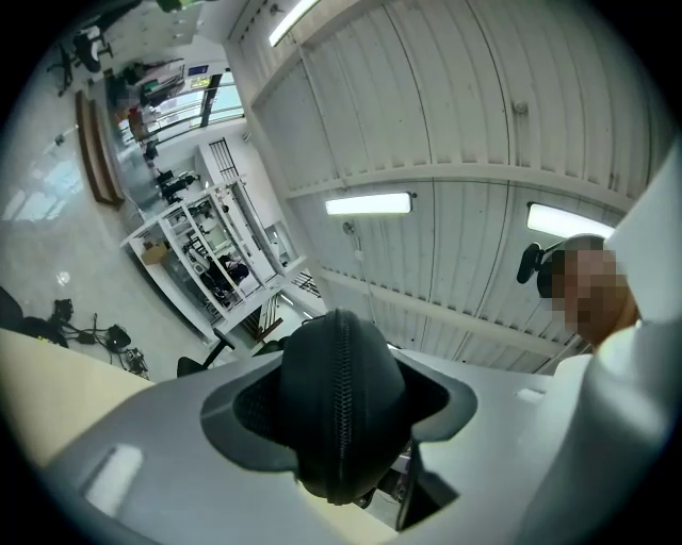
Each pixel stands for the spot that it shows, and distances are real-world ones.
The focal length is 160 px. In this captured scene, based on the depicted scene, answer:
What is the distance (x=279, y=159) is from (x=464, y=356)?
518.1 centimetres

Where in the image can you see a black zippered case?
[339, 410]

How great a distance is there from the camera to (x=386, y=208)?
5.038ft

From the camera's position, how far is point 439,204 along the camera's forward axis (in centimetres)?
148.2

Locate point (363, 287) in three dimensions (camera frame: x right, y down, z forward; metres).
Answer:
(0.471, 0.324, 3.171)

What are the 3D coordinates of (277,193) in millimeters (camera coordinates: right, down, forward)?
(-1263, -1589, 2935)

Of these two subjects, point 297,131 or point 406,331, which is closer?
point 297,131

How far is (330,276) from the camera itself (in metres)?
3.775

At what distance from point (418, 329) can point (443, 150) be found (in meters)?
2.985

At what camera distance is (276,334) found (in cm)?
597.3

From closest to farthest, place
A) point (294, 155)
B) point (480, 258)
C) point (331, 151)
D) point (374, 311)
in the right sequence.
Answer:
point (480, 258)
point (331, 151)
point (294, 155)
point (374, 311)

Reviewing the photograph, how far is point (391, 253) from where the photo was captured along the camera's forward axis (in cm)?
235.0

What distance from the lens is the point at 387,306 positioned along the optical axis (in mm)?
3189

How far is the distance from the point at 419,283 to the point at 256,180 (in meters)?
8.749

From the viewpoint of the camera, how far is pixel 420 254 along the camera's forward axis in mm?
2020

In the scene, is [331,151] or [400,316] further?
[400,316]

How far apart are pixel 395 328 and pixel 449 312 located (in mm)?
1561

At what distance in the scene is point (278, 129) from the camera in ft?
7.056
